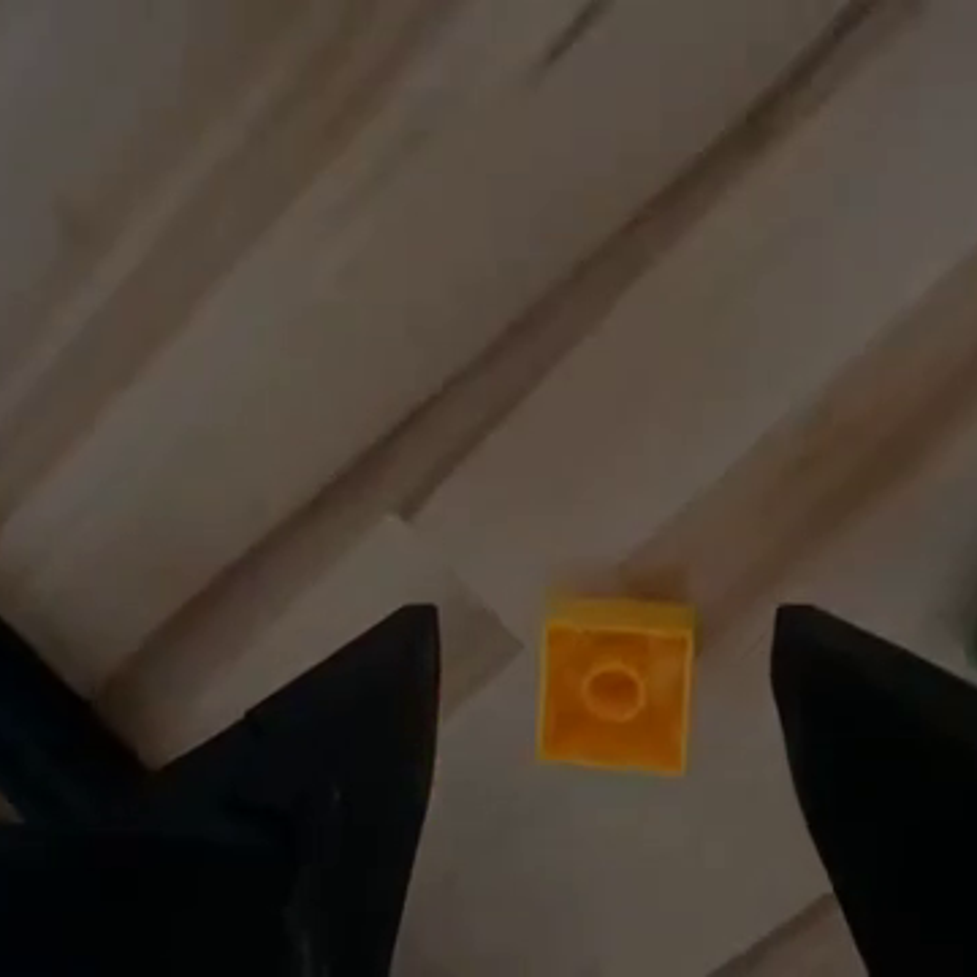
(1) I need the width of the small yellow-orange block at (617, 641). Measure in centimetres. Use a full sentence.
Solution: The true width of the small yellow-orange block at (617, 641) is 3.0 centimetres.
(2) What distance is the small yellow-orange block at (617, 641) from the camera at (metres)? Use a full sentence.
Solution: Looking through the camera, the small yellow-orange block at (617, 641) is about 0.186 metres away.
